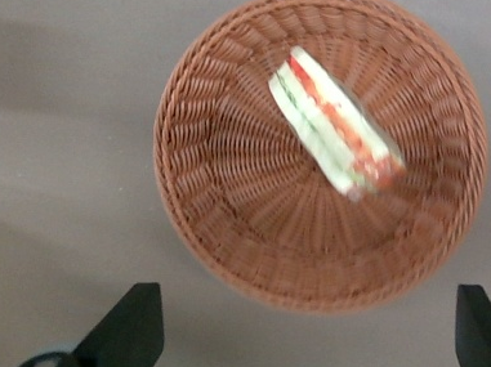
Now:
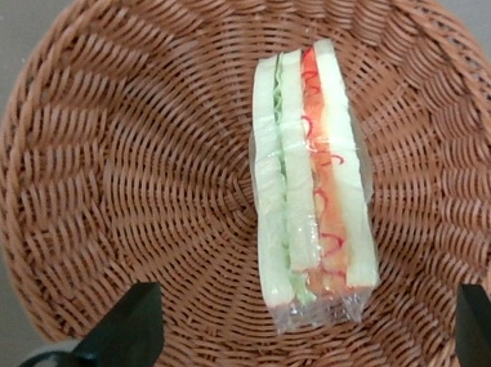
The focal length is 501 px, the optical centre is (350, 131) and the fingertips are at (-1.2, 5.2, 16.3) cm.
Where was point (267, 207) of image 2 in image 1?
[316, 150]
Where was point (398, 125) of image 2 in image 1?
[368, 66]
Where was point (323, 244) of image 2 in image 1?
[352, 149]
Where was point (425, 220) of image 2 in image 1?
[421, 109]
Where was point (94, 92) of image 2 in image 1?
[194, 132]
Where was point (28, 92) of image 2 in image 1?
[161, 148]
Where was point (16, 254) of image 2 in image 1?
[187, 231]
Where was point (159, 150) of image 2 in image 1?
[241, 144]
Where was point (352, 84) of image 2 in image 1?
[327, 60]
